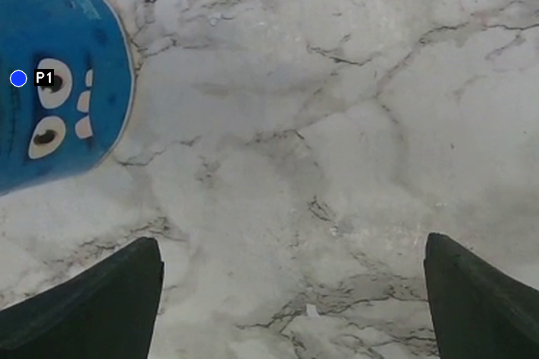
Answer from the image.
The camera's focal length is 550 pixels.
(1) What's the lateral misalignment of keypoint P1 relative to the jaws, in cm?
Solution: Left: 11.0 centimetres.
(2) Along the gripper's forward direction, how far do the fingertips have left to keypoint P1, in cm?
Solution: 8.9 centimetres.
